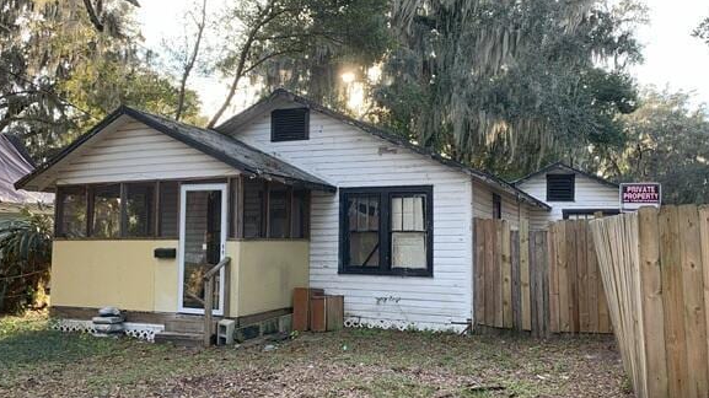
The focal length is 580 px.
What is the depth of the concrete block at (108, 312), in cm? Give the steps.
Edges: (97, 313), (122, 312)
Real size ≈ 40.2 cm
Size in the image = √((122 − 97)² + (313 − 312)²) = 25 px
Depth = focal length × real size / size in the image = 580 × 40.2 / 25 = 932.6 cm
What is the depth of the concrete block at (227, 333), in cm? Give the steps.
Edges: (226, 318), (226, 345)
Real size ≈ 38.5 cm
Size in the image = 345 − 318 = 27 px
Depth = focal length × real size / size in the image = 580 × 38.5 / 27 = 827.0 cm
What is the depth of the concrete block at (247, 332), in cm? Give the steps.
Edges: (235, 336), (260, 330)
Real size ≈ 39.6 cm
Size in the image = √((260 − 235)² + (336 − 330)²) = 26 px
Depth = focal length × real size / size in the image = 580 × 39.6 / 26 = 883.4 cm
